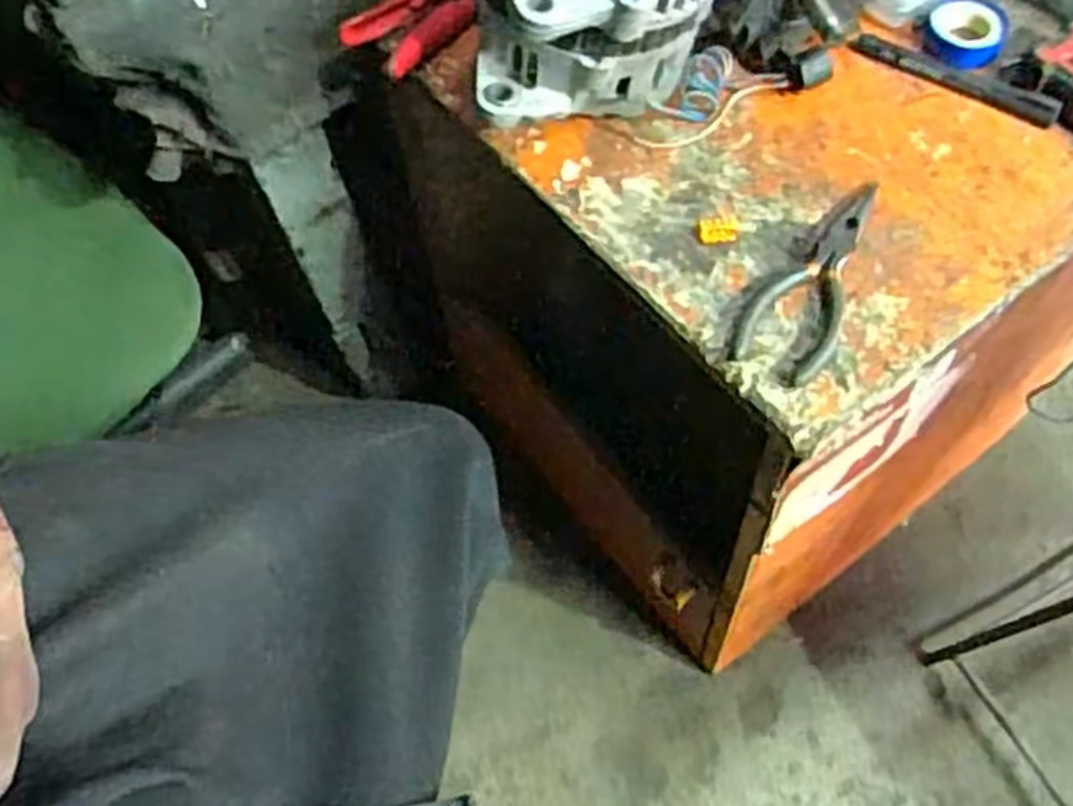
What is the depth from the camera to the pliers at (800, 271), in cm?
57.3
